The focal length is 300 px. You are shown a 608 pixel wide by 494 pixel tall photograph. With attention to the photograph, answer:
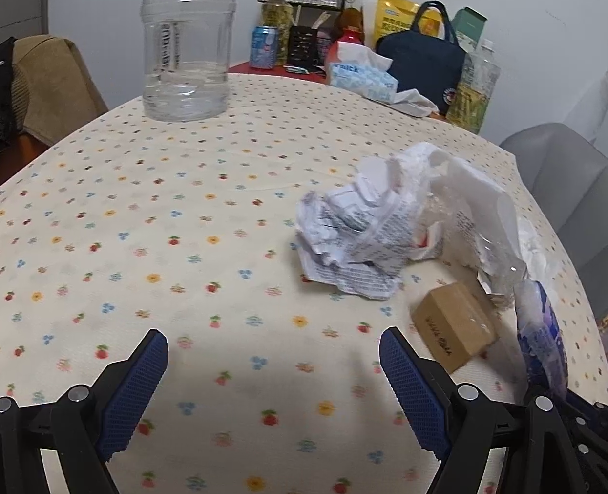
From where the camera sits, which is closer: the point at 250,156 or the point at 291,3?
the point at 250,156

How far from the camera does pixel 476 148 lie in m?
0.49

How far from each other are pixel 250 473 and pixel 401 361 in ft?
0.25

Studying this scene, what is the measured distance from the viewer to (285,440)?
0.11 meters

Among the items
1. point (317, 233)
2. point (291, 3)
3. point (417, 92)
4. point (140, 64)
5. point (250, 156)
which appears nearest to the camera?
point (317, 233)

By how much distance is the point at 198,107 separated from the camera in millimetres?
331

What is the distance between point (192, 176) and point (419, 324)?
0.689 feet

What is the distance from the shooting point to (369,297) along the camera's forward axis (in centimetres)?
17.6

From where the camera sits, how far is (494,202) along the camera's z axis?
5.87 inches

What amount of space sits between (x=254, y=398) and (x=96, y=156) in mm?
282

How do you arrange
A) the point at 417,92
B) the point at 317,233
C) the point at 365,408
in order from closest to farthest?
the point at 365,408
the point at 317,233
the point at 417,92

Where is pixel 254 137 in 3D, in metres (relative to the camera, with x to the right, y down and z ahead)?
(-0.053, -0.124, 0.319)

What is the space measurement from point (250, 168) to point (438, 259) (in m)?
0.18

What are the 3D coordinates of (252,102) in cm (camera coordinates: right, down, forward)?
(-7.4, -22.0, 41.6)

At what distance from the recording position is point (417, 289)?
194mm

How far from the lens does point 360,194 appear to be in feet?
0.55

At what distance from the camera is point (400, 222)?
149 mm

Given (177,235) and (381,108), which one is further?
(381,108)

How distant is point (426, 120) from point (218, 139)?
1.402 feet

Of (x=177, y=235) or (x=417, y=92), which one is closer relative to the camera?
(x=177, y=235)

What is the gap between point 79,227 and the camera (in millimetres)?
174

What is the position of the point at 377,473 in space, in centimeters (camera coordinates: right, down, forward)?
(3.7, 10.1, 10.4)

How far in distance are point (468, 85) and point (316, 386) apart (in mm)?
668
